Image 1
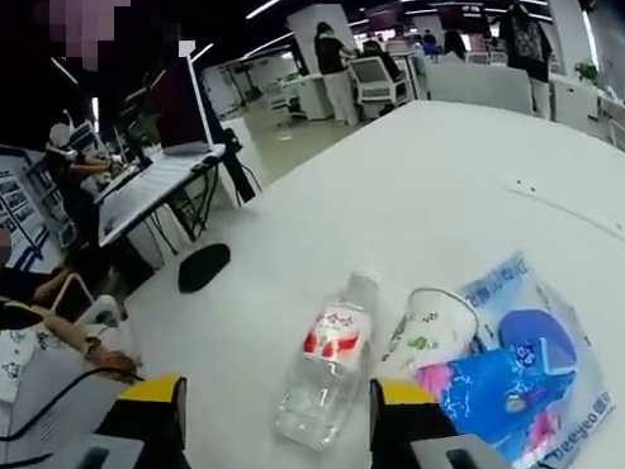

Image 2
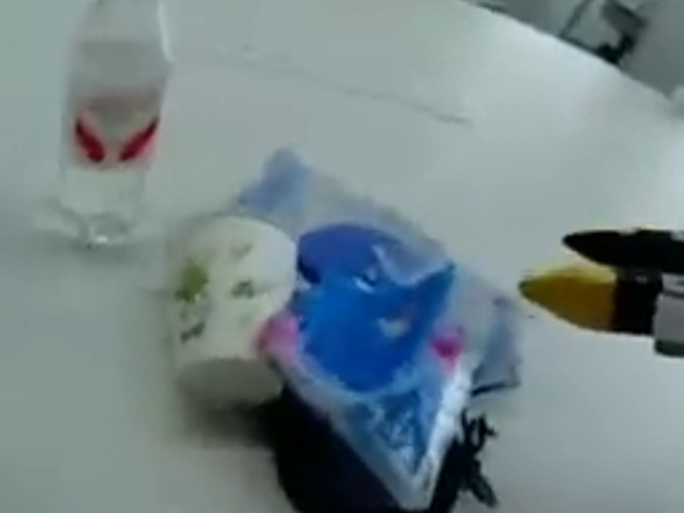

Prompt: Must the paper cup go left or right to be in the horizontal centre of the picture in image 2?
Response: Right.

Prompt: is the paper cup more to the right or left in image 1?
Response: Right.

